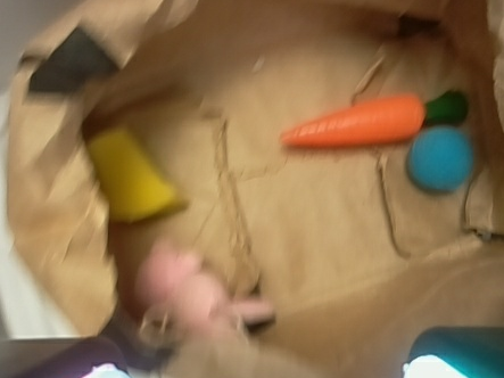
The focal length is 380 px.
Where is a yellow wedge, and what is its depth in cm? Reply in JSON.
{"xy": [131, 177], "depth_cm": 23.1}
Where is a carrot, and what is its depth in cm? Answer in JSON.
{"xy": [357, 123], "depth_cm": 24.1}
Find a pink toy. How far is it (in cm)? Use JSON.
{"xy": [188, 285], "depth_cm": 20.2}
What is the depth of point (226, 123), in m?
0.258
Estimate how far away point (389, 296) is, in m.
0.238
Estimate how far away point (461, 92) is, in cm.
24.8
